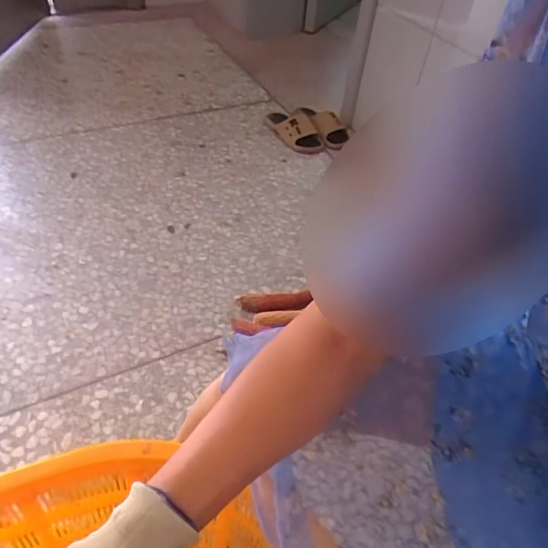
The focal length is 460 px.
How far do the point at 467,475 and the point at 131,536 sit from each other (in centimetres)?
33.1

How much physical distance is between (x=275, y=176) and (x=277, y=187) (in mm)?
71

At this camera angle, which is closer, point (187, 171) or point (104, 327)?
point (104, 327)

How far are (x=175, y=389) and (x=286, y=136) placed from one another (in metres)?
0.990

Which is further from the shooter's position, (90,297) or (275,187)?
(275,187)

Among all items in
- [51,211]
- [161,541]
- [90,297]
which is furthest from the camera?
[51,211]

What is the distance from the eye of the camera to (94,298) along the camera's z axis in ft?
3.439

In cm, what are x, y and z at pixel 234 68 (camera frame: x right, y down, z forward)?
(-18.5, -96.1, 214.7)

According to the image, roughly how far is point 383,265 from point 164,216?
61.4 centimetres

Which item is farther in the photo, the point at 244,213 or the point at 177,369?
the point at 244,213

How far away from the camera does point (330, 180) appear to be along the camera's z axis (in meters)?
1.428

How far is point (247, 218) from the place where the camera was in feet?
4.254

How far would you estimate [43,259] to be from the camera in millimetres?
1129

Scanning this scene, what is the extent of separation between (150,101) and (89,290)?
1035 mm

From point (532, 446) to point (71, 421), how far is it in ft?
2.430

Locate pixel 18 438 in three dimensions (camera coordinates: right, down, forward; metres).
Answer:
(-0.453, 0.291, 0.814)

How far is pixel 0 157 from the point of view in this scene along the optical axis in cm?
144.4

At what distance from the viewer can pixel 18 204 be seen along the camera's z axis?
127.8 centimetres

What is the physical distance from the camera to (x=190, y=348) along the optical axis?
38.29 inches

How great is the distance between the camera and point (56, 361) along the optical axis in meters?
0.932

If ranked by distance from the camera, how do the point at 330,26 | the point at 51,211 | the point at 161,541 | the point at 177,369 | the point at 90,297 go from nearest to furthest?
the point at 161,541
the point at 177,369
the point at 90,297
the point at 51,211
the point at 330,26

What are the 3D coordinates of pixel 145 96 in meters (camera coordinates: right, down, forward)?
(-0.516, -0.712, 1.841)

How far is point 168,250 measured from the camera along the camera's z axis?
1175mm
